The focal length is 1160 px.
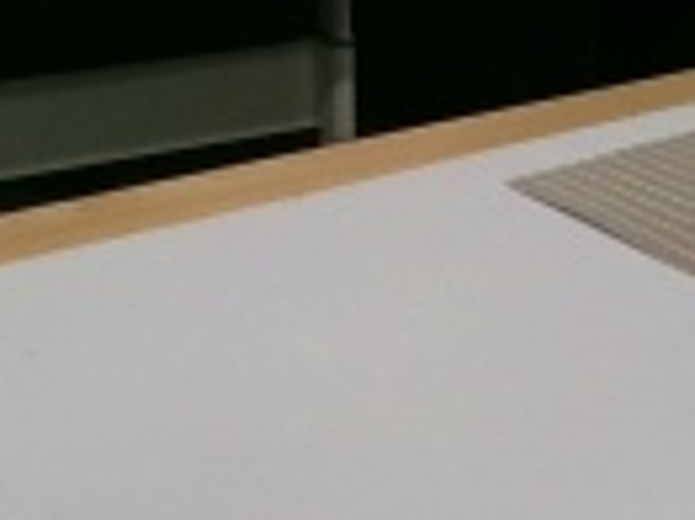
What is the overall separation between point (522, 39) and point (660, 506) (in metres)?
1.91

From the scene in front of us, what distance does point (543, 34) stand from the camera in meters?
2.15

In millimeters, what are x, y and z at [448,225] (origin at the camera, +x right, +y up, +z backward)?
(43, 14, -487)

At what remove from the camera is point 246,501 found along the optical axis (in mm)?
317

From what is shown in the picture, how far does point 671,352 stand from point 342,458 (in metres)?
0.13

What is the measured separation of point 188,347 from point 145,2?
1467 millimetres

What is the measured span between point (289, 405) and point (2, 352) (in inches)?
4.14

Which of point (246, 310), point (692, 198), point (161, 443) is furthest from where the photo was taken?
point (692, 198)

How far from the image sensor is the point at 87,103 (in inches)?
70.05

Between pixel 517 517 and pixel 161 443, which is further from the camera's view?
pixel 161 443

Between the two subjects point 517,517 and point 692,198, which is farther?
point 692,198

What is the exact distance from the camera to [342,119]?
1941 mm

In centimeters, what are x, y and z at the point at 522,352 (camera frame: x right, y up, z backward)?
(5.9, -3.2, -38.9)

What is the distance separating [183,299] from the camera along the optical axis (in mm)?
428

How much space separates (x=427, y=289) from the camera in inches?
17.06

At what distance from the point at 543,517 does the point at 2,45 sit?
1.55m

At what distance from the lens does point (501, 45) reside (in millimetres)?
2139

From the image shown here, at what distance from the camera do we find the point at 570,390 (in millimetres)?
367

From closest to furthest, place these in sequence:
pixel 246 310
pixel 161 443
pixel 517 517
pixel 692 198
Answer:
1. pixel 517 517
2. pixel 161 443
3. pixel 246 310
4. pixel 692 198

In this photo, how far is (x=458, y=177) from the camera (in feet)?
1.76

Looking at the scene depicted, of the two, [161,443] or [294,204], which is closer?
[161,443]

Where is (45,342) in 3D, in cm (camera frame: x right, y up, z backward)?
(-10.4, -2.9, -40.1)

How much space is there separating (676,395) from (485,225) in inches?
5.64
